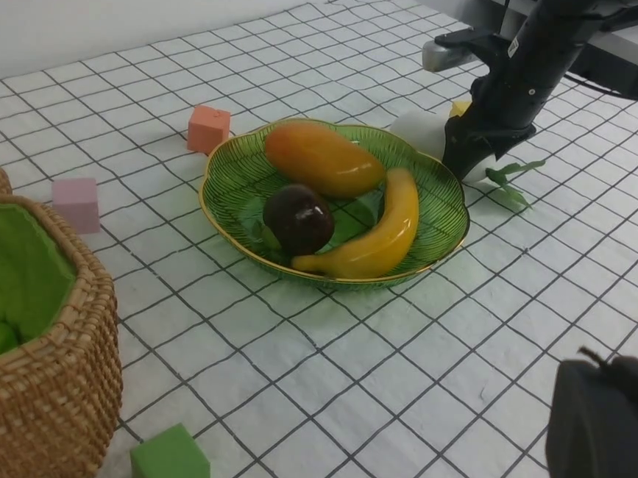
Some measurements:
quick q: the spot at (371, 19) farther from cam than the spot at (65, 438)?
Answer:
Yes
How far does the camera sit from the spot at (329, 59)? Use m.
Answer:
The depth is 0.926 m.
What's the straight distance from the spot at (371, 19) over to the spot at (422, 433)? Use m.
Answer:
It's about 0.767 m.
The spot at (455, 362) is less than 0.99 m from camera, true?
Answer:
Yes
